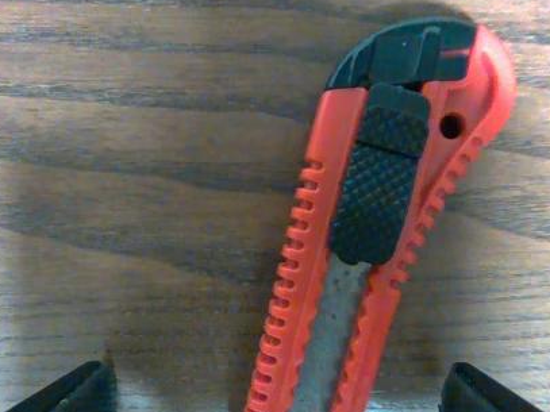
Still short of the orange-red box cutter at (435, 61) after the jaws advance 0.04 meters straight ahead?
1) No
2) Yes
1)
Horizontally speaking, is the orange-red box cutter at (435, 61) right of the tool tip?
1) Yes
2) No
1)
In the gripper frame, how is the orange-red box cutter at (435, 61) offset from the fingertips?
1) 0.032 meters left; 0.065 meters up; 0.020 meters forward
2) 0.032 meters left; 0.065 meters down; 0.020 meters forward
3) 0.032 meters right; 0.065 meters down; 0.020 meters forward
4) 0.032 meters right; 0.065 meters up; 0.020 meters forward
4)
